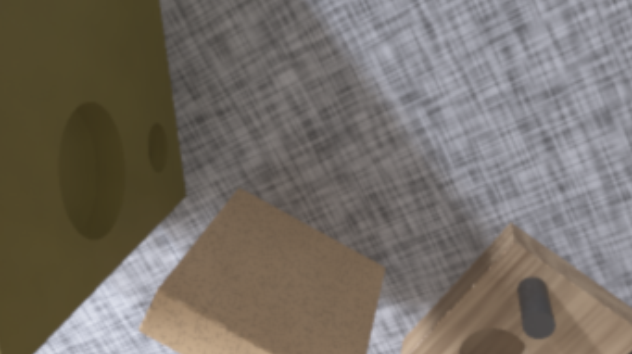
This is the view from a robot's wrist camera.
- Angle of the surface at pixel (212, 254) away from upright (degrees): 0
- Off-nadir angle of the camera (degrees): 22
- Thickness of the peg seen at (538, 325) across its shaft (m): 0.013
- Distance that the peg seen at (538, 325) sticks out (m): 0.031
